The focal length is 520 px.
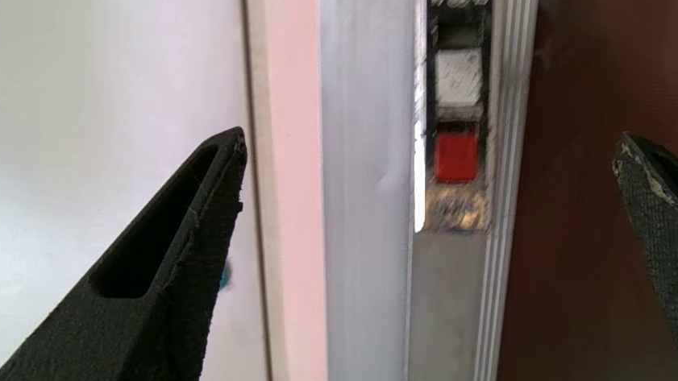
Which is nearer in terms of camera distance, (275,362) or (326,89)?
(326,89)

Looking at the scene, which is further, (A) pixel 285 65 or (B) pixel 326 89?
(A) pixel 285 65

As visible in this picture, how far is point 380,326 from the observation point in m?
0.226

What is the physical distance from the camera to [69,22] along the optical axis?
47.6 centimetres

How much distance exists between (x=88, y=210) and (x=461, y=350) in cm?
44.7

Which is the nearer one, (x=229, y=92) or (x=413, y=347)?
(x=413, y=347)

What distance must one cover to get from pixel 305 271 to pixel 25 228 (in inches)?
12.27

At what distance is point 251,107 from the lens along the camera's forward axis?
458mm

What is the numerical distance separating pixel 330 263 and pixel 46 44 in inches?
16.11

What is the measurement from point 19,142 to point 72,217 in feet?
0.292

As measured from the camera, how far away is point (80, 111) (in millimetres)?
507

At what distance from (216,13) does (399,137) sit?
30.1cm

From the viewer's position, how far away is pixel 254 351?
55.3 centimetres

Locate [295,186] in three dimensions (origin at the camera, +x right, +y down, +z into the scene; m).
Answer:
(-0.036, -0.004, 0.450)

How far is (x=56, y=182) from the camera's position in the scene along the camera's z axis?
54.2cm

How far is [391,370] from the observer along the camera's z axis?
232mm

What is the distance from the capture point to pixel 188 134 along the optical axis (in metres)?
0.483

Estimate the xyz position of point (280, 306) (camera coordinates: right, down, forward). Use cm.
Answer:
(-5.6, 11.3, 52.2)

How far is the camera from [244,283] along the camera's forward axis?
526 millimetres

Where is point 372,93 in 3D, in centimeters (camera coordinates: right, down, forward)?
(1.2, -3.6, 19.2)

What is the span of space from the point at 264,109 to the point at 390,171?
275mm
